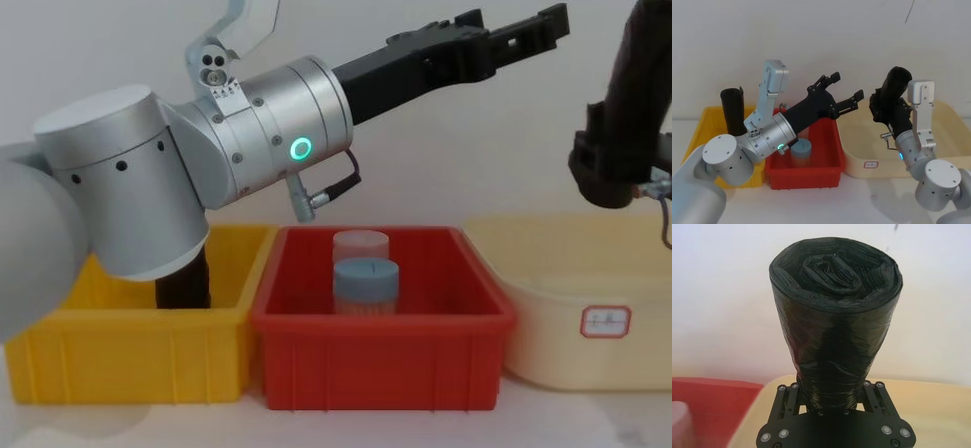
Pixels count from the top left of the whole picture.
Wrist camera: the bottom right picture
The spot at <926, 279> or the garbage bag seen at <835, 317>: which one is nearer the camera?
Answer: The garbage bag seen at <835, 317> is closer.
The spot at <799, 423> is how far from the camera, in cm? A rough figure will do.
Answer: Close to 11 cm.
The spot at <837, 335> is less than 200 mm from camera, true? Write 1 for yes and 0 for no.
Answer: 1
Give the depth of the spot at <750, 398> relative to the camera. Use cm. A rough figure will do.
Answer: It's roughly 30 cm from the lens.
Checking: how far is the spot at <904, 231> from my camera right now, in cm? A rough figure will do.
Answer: Looks like 20 cm.
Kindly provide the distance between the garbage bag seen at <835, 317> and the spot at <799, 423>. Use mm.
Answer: I'd say 74 mm.
